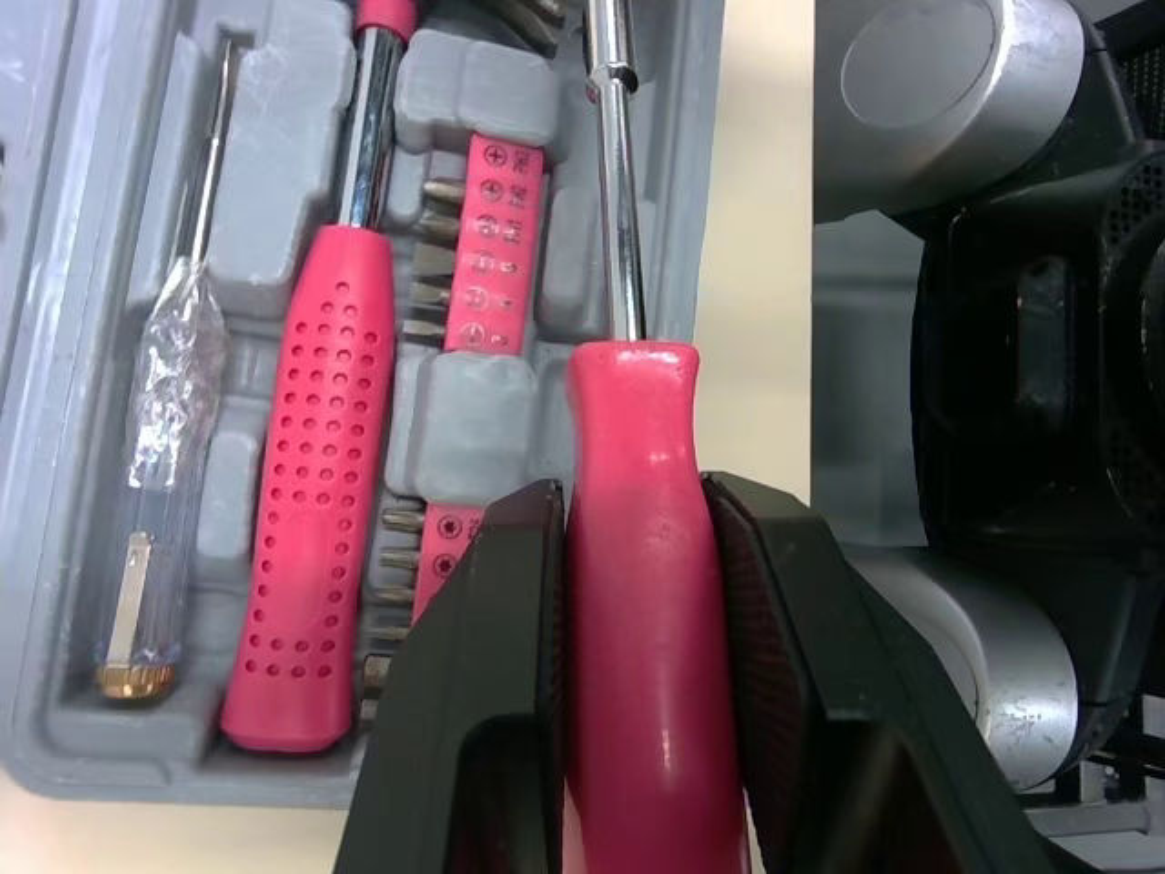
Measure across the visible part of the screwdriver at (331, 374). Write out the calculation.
Physical span ≈ 2.1 cm
Opposite edges: (280, 366), (389, 384)
Apparent span = √((389 − 280)² + (384 − 366)²) = 110 px
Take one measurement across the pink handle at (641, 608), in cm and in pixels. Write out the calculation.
Physical span ≈ 1.7 cm
Opposite edges: (572, 608), (721, 608)
Apparent span = 721 − 572 = 149 px
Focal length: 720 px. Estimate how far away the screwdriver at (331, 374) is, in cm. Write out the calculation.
Depth = focal length × physical span / apparent span = 720 × 2.1 / 110 = 13.7 cm
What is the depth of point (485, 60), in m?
0.148
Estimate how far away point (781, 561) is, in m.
0.071
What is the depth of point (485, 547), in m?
0.077
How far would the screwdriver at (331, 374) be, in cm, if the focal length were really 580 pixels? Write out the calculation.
Depth = focal length × physical span / apparent span = 580 × 2.1 / 110 = 11.1 cm
